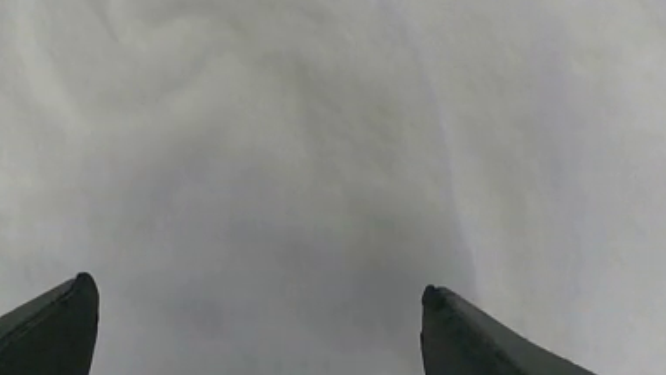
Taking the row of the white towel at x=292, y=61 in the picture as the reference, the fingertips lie below it.
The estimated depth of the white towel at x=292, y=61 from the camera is 24.8 cm.
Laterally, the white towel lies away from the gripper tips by 0.7 cm right.
